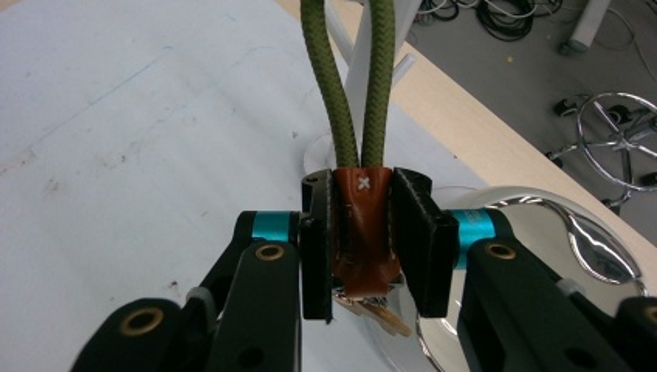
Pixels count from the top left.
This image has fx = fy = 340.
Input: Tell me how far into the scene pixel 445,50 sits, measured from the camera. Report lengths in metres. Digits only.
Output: 1.167
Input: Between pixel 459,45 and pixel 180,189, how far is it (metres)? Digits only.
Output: 1.183
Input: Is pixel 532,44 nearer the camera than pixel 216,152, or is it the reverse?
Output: pixel 216,152
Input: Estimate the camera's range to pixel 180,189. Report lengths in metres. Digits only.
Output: 0.276
